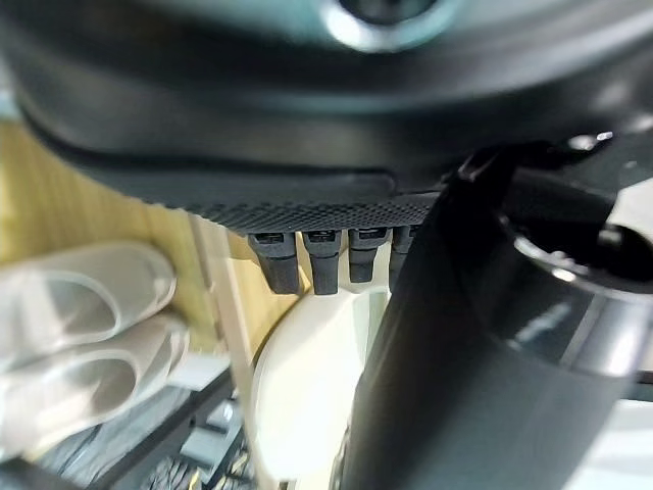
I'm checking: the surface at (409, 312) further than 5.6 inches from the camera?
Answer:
nope
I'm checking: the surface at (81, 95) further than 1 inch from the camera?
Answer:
yep
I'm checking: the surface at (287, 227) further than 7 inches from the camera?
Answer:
nope
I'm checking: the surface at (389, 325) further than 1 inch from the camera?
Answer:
yep
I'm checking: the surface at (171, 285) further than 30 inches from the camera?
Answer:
nope
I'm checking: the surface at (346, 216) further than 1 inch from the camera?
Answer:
yep
